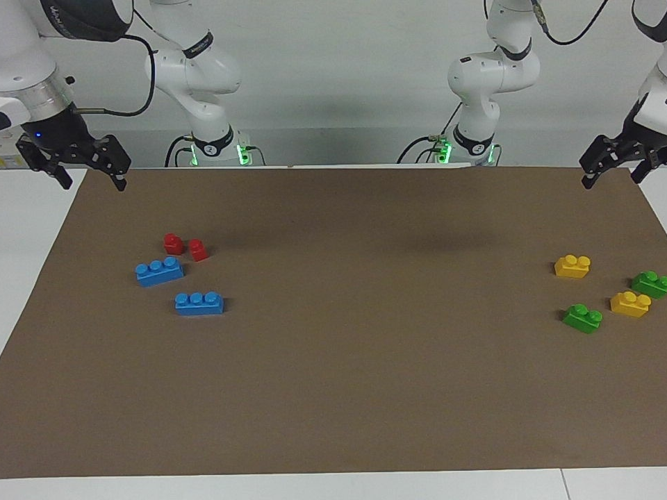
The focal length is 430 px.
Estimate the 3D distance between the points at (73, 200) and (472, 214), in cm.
107.5
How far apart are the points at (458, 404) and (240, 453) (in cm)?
43.5
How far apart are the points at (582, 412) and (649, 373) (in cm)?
19.3
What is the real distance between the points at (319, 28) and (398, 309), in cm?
111.5
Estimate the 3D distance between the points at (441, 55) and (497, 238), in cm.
90.0
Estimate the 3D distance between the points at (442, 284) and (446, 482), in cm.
42.3
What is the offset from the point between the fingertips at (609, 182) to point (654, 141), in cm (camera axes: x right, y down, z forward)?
-1.2, -3.9, -12.5
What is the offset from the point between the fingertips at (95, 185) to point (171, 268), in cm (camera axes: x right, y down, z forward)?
1.7, 15.2, 26.8
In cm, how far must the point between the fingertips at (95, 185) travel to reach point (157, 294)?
34.2
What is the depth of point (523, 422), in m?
0.840
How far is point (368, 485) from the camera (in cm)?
77.1
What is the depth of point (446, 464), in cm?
79.0
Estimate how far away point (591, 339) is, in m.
0.943
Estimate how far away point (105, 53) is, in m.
1.573
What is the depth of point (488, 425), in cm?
83.7
